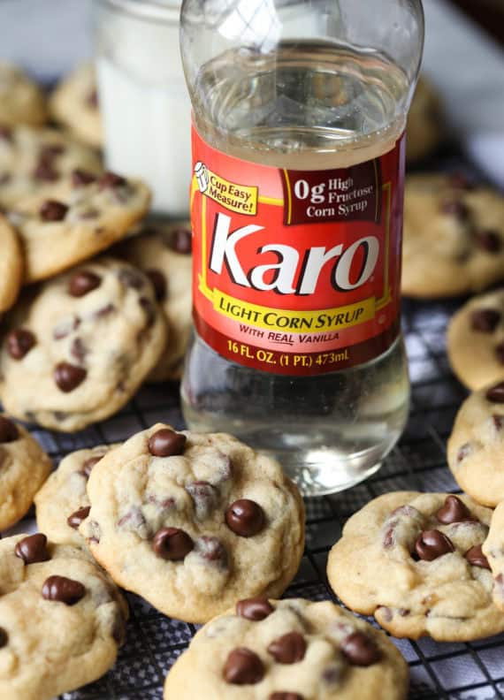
Kindly provide the distance between the red bottle label at (297, 261) and the melted chocolate chip at (63, 589). Use centimeters. Return JSON. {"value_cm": 11.1}
Tell me the distance between the spot at (46, 303) and the chocolate chip cookie at (193, 521). Use centimeters. Return JSON. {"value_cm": 11.4}
How far does the spot at (281, 365) lie from the point of view of this shot in centimeters? Return JSON. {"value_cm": 45.0}
depth check: the spot at (164, 292) beyond the red bottle label at (297, 261)? Return JSON. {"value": true}
Checking: how far is the spot at (269, 215) from the spot at (164, 292) in centimeters? Return JSON. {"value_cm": 10.4}
What depth does the camera see the chocolate chip cookie at (193, 521) at in centimeters? Return JSON. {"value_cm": 42.5}
I need to know if the spot at (269, 215) is closer than 80cm to the camera. Return JSON. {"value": true}
